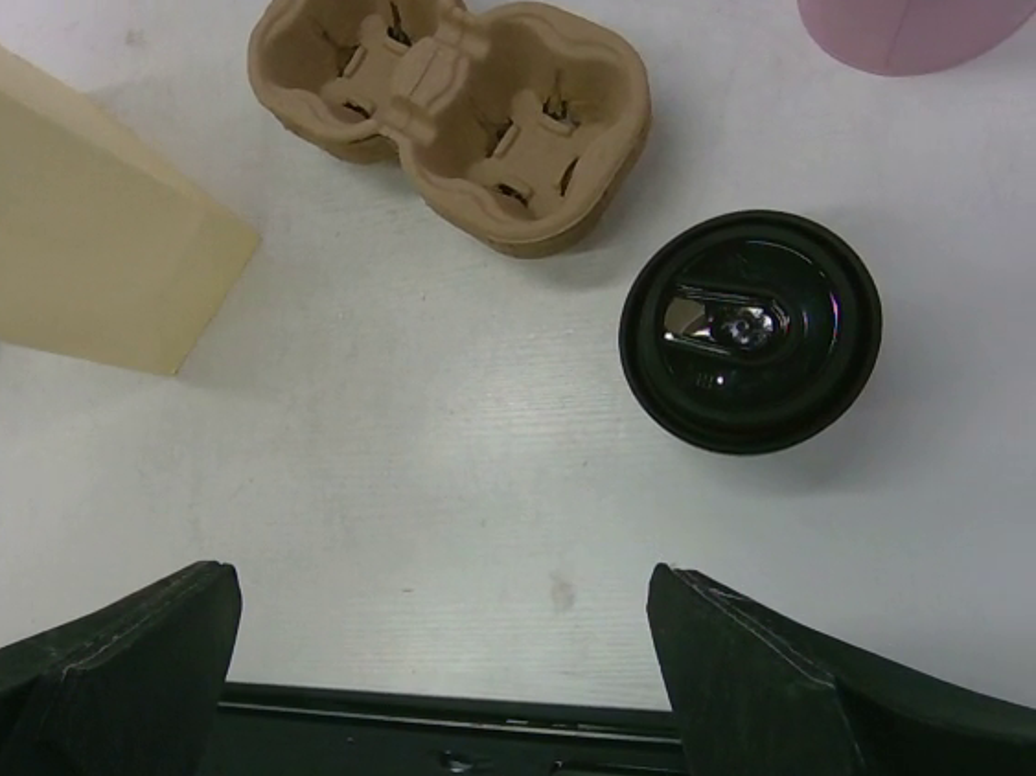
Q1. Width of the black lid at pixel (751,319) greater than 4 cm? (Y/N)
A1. Y

